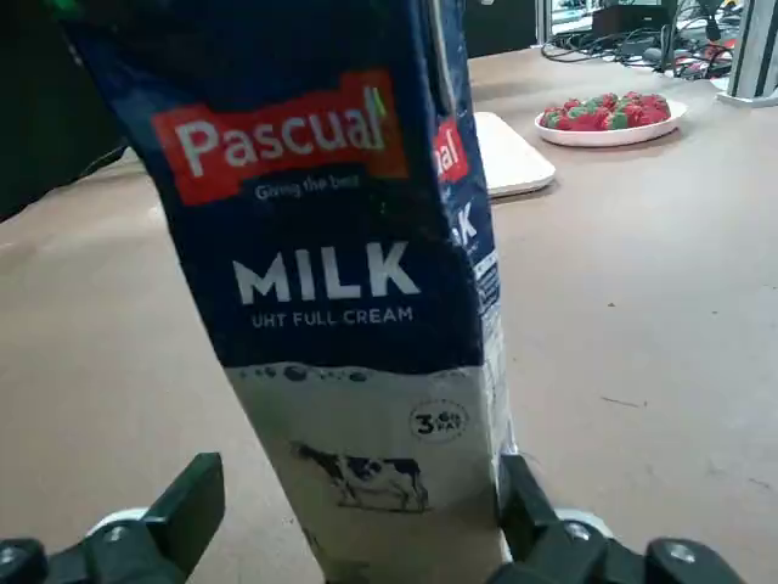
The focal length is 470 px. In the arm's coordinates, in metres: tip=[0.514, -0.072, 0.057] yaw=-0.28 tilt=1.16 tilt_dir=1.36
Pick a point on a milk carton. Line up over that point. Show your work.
Milk carton: at (300, 130)
Where the gripper would land: (393, 557)
Offset right in the picture ≈ 0.009 m (measured parallel to the ground, though from here the point appears left of the landing spot)
Offset up in the picture ≈ -0.014 m (measured parallel to the ground, though from here the point appears above the landing spot)
Picture right, in the arm's axes = (cos(yaw), sin(yaw)) = (cos(-0.28), sin(-0.28)) = (0.961, -0.276)
Picture up, in the arm's axes = (-sin(yaw), cos(yaw)) = (0.276, 0.961)
Move = offset right × picture right + offset up × picture up = 0.009 × (0.961, -0.276) + (-0.014) × (0.276, 0.961) = (0.005, -0.016) m
New position = tip + move = (0.514, -0.072) + (0.005, -0.016) = (0.519, -0.088) m
Length of the move = √(0.005² + (-0.016)²) = 0.017 m
Lined up to begin with (within 0.02 m)? 0.017 < 0.02, so yes
